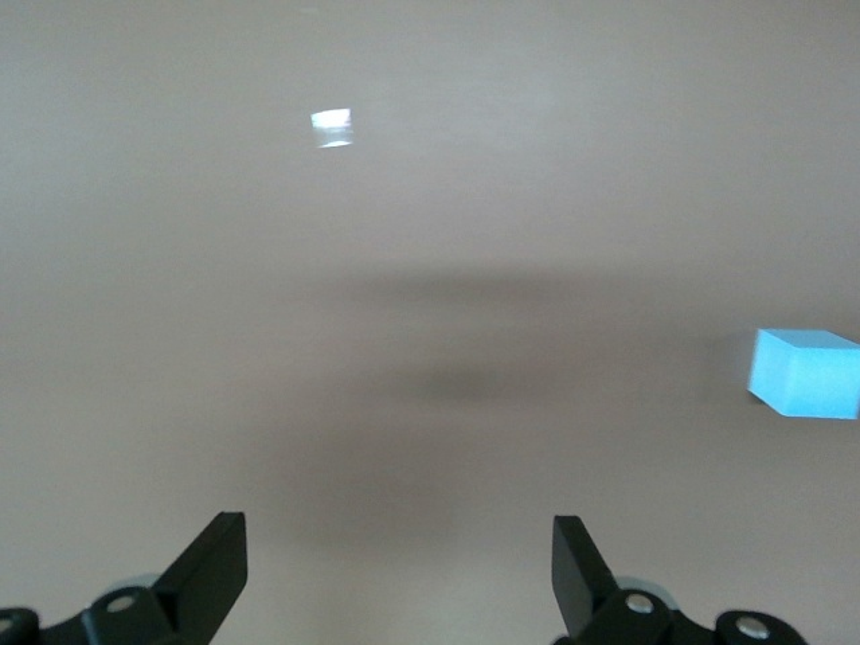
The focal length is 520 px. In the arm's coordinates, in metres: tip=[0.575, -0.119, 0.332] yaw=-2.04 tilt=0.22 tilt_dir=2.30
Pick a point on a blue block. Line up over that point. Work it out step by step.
Blue block: at (804, 372)
Going straight down, the gripper lands at: (452, 288)
Offset right in the picture ≈ 0.297 m
Offset up in the picture ≈ -0.060 m
Picture right, in the arm's axes = (cos(yaw), sin(yaw)) = (cos(-2.04), sin(-2.04)) = (-0.452, -0.892)
Picture up, in the arm's axes = (-sin(yaw), cos(yaw)) = (0.892, -0.452)
Move = offset right * picture right + offset up * picture up = 0.297 * (-0.452, -0.892) + (-0.060) * (0.892, -0.452) = (-0.188, -0.238) m
Goal = tip + move = (0.575, -0.119) + (-0.188, -0.238) = (0.387, -0.357) m
Distance to move = sqrt((-0.188)^2 + (-0.238)^2) = 0.303 m
Lined up to begin with (within 0.02 m)? 0.303 >= 0.02, so no
